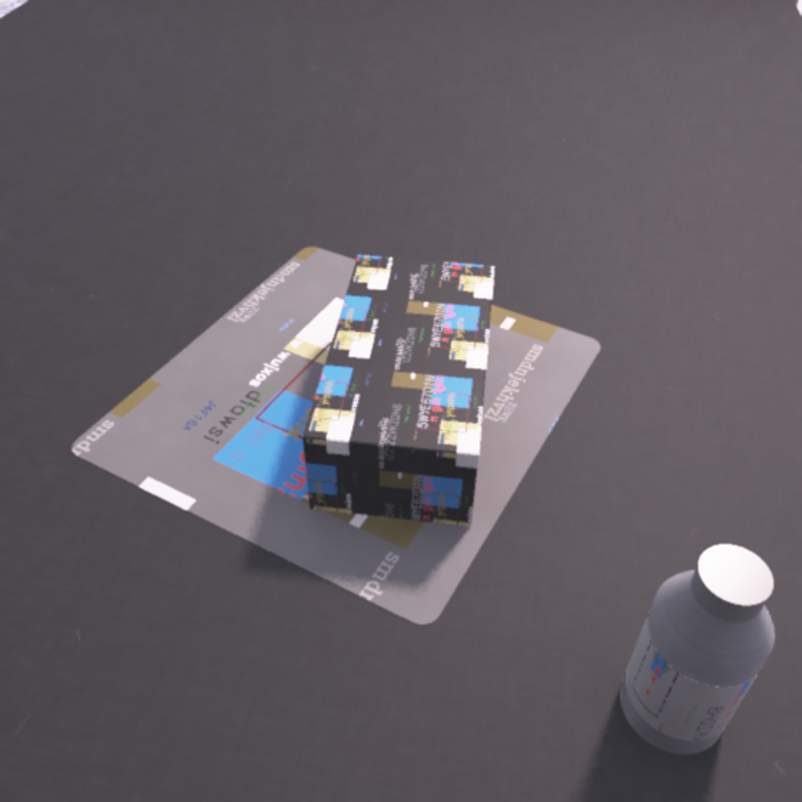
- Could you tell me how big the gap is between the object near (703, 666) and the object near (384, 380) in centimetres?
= 12.1
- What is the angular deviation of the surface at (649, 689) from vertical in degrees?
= 0
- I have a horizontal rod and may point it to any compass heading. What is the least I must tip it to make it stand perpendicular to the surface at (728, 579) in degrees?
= 90
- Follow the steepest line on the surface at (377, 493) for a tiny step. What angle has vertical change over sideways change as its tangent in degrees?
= 90
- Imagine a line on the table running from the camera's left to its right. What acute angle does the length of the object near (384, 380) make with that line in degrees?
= 83
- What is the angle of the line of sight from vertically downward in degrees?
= 47
